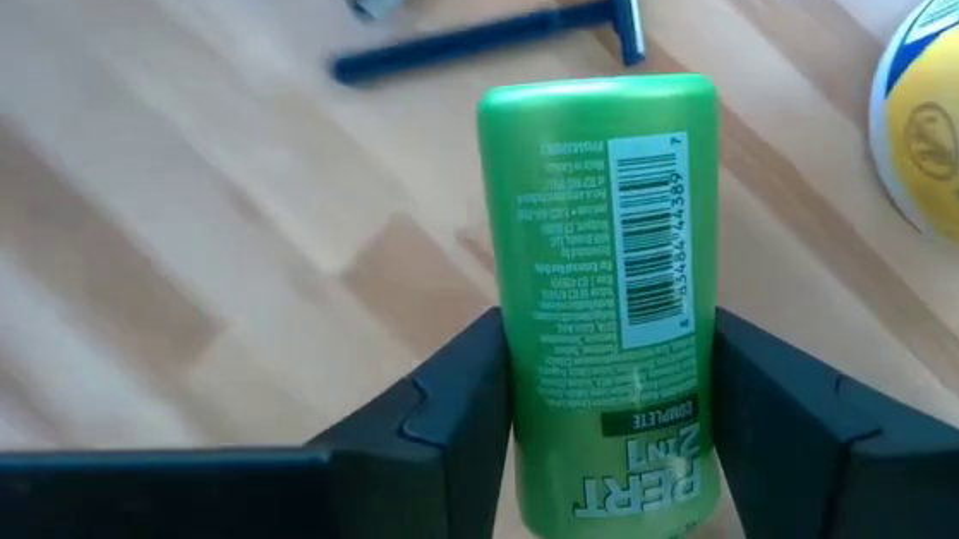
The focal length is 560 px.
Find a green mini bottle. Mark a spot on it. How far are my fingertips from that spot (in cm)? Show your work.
Where the fingertips would meet: pixel (614, 324), depth ≈ 10.9 cm
Green mini bottle: pixel (611, 292), depth ≈ 8.0 cm
Forward = object depth - fingertip depth = 8.0 - 10.9 = -2.9 cm
Right of the fingertips ≈ -0.3 cm
Down from the fingertips ≈ -0.9 cm
Straight-line distance = sqrt(forward^2 + right^2 + down^2) = sqrt((-2.9)^2 + (-0.3)^2 + (-0.9)^2) = 3.1 cm
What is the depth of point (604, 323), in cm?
8.1
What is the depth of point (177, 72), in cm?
21.1
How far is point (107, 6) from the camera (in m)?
0.210
